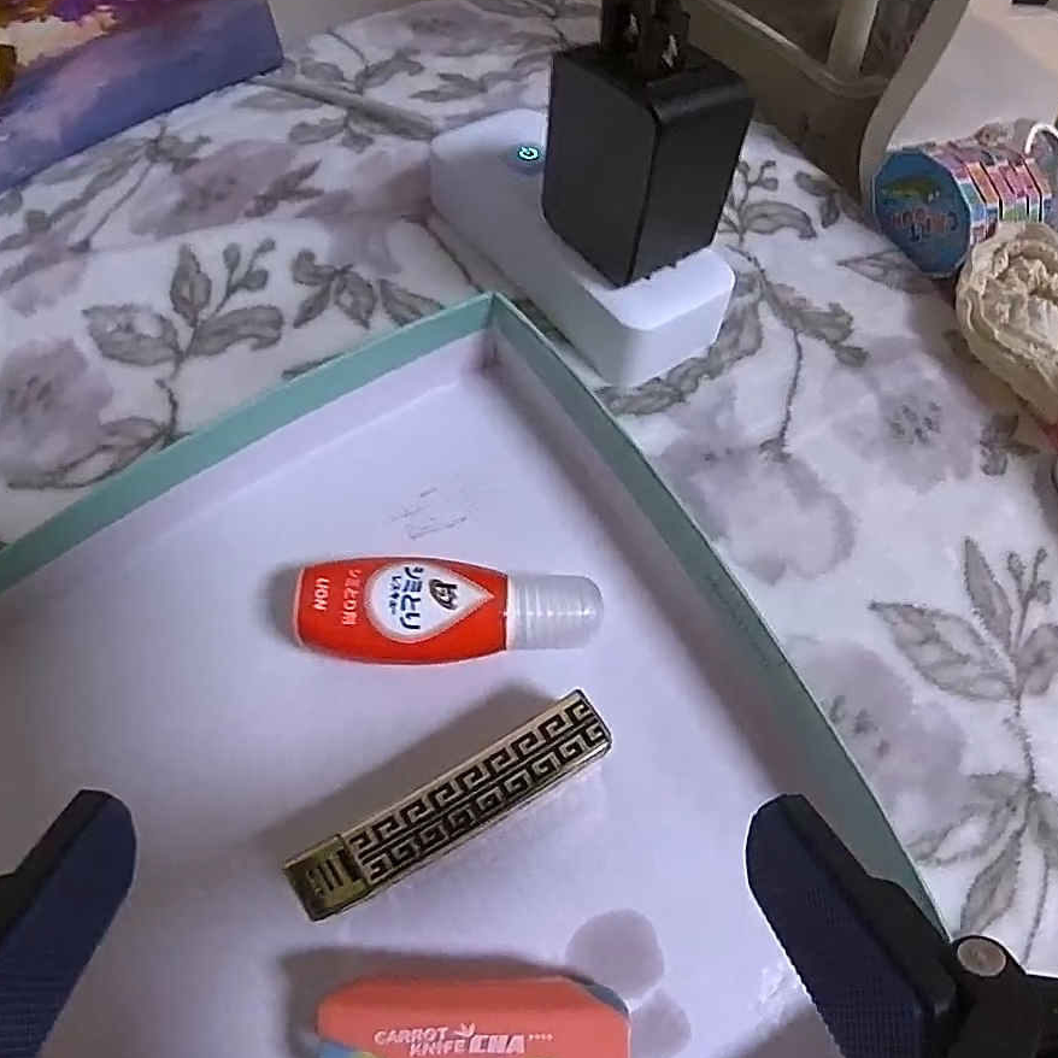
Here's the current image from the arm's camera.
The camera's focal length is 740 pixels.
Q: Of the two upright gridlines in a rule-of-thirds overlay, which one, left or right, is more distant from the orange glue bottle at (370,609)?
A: right
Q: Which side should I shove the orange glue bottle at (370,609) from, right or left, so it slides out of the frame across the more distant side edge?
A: left
